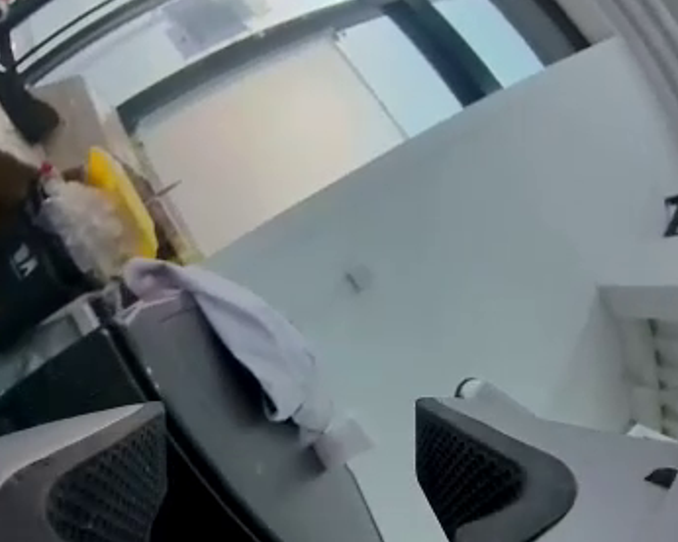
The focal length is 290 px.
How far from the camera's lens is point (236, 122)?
1.362 meters

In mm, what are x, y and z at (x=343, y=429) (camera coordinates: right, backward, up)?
(13, -472, -266)

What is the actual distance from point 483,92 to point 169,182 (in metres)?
1.849

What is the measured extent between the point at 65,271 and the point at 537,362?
73.99 inches

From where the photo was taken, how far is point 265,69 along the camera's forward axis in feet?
4.605

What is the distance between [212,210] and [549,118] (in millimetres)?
1867

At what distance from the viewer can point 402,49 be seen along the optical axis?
1604mm

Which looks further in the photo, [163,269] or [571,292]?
[571,292]

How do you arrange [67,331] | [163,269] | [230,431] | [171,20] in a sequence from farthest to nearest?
1. [171,20]
2. [67,331]
3. [163,269]
4. [230,431]

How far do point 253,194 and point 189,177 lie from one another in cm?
34.2

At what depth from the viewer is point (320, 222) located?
3.627 ft

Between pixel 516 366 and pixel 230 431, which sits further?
pixel 516 366

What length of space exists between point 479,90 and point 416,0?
734 millimetres

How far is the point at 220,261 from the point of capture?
1.006 metres

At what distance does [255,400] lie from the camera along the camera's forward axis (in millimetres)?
367

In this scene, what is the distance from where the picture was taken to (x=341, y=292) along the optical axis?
1.131m

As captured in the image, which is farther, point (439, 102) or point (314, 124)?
point (439, 102)

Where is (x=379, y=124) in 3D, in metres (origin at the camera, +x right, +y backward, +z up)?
(0.234, -1.528, 0.795)

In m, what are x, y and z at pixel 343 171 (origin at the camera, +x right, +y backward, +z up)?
(0.032, -1.466, 0.505)

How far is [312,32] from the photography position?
4.723ft

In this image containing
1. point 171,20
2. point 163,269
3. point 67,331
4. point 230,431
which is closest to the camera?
point 230,431

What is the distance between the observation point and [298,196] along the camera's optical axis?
4.638ft

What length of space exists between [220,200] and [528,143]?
5.132ft
